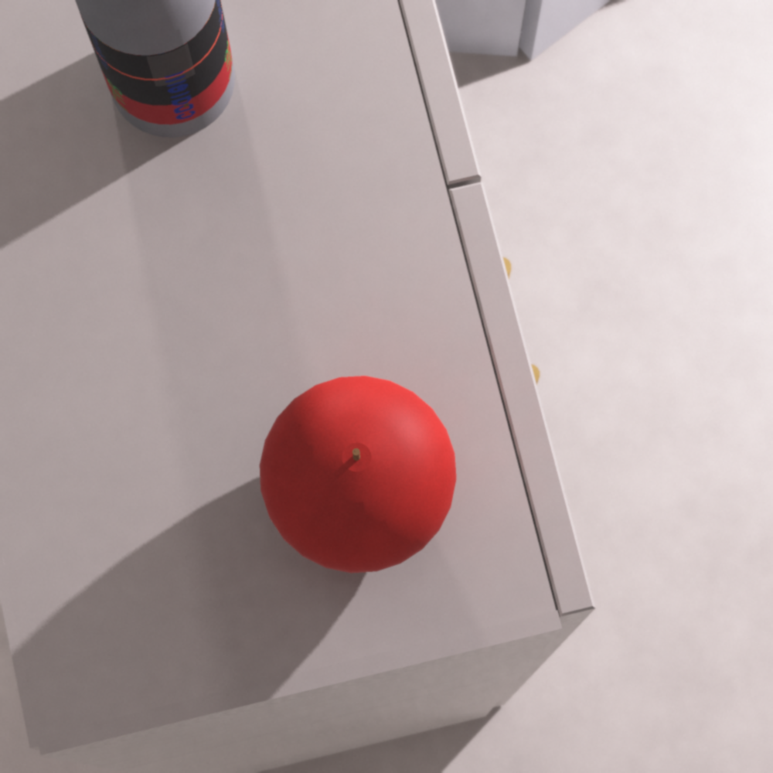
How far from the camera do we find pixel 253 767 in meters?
1.242

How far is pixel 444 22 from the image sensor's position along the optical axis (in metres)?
1.392

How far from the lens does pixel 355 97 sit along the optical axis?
0.789 meters

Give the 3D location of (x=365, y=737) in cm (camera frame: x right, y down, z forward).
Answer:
(-1.3, 21.9, 122.0)

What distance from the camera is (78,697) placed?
0.737 metres

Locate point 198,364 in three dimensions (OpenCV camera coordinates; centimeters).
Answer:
(-7.4, -0.9, 76.5)

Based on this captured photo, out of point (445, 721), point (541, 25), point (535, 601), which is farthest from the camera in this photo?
point (541, 25)

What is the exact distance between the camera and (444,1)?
135.7 cm

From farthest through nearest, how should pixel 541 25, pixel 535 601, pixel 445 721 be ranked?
pixel 541 25, pixel 445 721, pixel 535 601

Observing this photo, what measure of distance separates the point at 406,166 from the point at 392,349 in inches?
2.98

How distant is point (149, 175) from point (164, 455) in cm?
11.4

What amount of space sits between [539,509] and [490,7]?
68.4 cm

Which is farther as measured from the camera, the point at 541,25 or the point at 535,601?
the point at 541,25

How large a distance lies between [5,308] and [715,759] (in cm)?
73.2

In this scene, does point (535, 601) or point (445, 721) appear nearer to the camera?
point (535, 601)

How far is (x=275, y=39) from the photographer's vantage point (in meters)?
0.795

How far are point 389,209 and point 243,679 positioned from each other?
0.637ft

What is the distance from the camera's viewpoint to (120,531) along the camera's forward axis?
75.1 centimetres

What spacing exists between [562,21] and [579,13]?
0.82 inches

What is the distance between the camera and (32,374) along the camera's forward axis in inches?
30.10

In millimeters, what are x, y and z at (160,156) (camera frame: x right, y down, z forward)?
(-91, -92, 784)

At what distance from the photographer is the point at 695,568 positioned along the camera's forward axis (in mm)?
1360

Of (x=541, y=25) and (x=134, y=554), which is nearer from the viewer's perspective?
(x=134, y=554)
